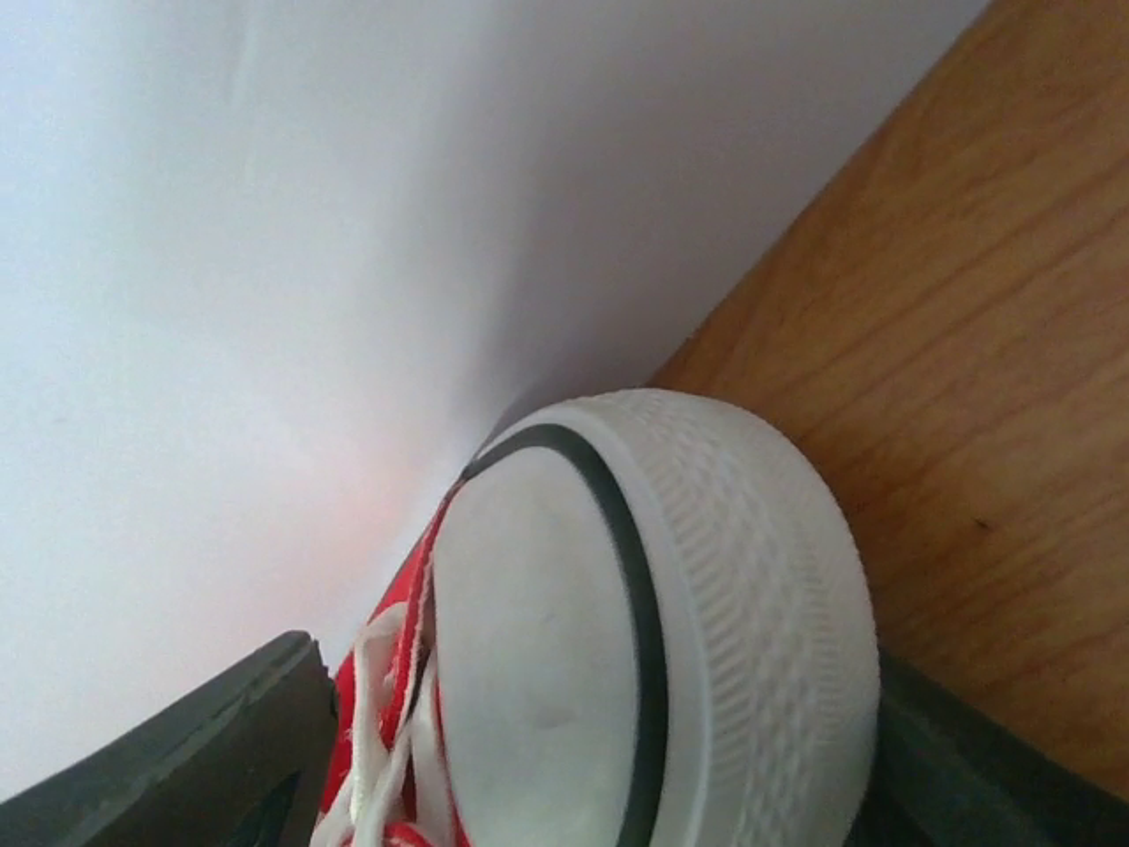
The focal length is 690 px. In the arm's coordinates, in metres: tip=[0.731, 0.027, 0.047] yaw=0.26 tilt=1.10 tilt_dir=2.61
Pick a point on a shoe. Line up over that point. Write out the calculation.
Shoe: pixel (618, 652)
Where the gripper would land: (573, 667)
Error right in the image ≈ 0.023 m
Error up in the image ≈ 0.004 m
Image right, in the arm's axes = (cos(yaw), sin(yaw)) = (cos(0.26), sin(0.26)) = (0.966, 0.257)
Image up, in the arm's axes = (-sin(yaw), cos(yaw)) = (-0.257, 0.966)
Move = error right × image right + error up × image up = 0.023 × (0.966, 0.257) + 0.004 × (-0.257, 0.966) = (0.021, 0.010) m
New position = tip + move = (0.731, 0.027) + (0.021, 0.010) = (0.752, 0.037) m
Length of the move = √(0.021² + 0.010²) = 0.023 m
Lined up before the move (within 0.02 m)? 0.023 ≥ 0.02, so no
